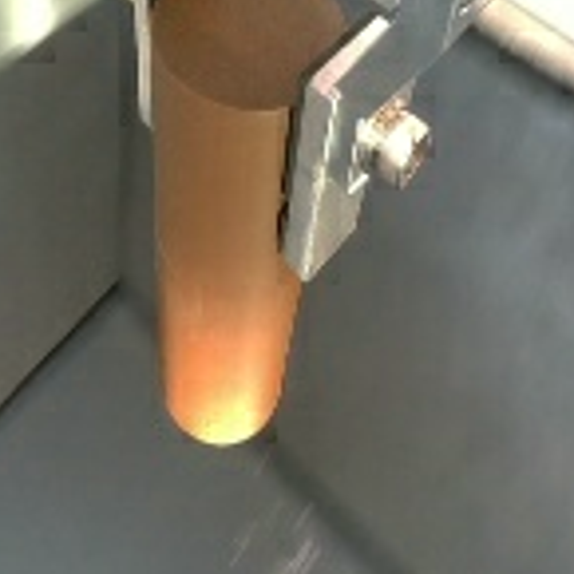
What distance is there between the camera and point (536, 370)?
326 mm

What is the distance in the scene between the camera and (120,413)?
37.8cm

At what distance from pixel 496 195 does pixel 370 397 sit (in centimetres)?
10.4

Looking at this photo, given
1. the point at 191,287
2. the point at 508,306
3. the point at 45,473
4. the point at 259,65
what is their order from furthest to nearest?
the point at 45,473 > the point at 508,306 > the point at 191,287 > the point at 259,65

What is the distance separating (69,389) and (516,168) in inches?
10.73

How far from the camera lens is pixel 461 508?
1.113 ft

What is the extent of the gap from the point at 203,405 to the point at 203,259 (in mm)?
47

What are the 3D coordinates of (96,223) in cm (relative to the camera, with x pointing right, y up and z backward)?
(-12.5, 3.1, -39.6)

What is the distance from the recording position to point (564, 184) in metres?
0.316

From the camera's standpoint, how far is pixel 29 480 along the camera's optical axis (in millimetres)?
348

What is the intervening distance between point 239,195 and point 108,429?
274 mm

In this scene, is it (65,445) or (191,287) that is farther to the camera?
(65,445)

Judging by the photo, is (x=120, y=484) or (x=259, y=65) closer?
(x=259, y=65)

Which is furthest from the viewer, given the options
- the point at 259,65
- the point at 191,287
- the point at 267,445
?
the point at 267,445

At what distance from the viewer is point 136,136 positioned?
0.397 metres

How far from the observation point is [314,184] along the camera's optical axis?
119mm

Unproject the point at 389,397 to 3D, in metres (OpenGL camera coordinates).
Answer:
(0.055, -0.046, -0.352)

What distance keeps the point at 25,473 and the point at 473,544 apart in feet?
0.823

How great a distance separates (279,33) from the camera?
0.427 ft

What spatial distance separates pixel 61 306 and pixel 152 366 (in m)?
0.066

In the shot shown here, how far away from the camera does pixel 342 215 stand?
13.1cm

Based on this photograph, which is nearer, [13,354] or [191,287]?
[191,287]

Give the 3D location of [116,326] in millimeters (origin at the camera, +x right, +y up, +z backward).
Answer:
(-115, -20, -407)
